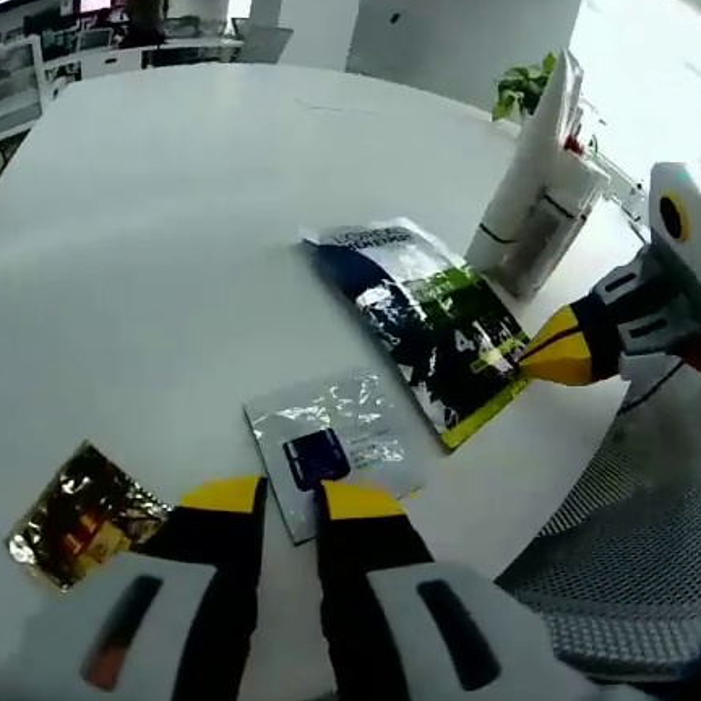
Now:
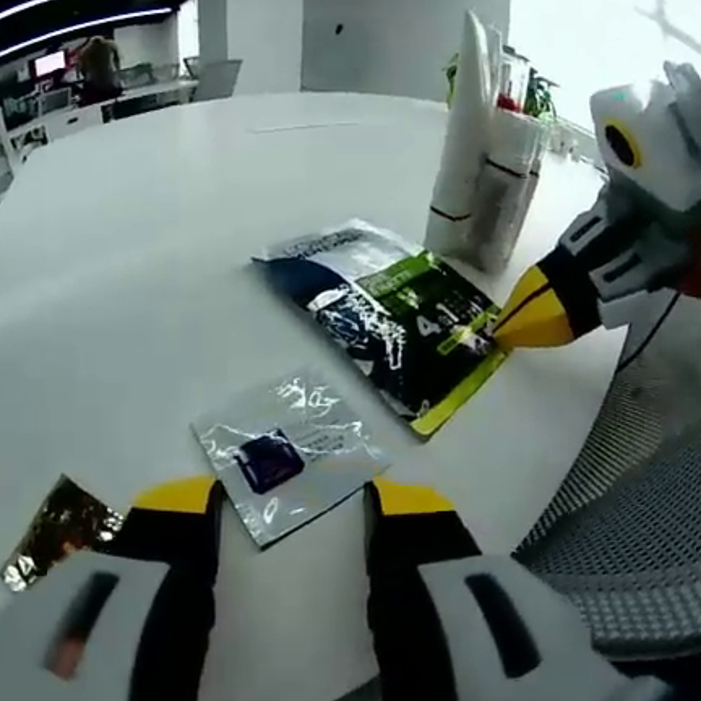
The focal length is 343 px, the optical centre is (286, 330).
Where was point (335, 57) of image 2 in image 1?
[386, 45]
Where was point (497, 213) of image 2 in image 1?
[543, 246]
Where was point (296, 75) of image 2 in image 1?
[343, 55]
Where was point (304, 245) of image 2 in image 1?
[354, 236]
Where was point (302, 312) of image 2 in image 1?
[350, 305]
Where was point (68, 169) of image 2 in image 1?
[106, 110]
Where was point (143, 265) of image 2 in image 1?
[186, 225]
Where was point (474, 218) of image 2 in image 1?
[518, 244]
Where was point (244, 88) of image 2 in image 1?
[290, 58]
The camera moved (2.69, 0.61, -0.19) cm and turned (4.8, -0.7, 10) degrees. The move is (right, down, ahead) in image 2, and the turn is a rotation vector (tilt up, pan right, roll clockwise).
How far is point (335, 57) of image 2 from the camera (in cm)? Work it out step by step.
In image 1: (386, 45)
Lens distortion: too large to triangulate
Depth ≈ 264.7 cm
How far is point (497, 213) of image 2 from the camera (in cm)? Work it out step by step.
In image 1: (543, 246)
Lens distortion: too large to triangulate
Depth ≈ 19.4 cm
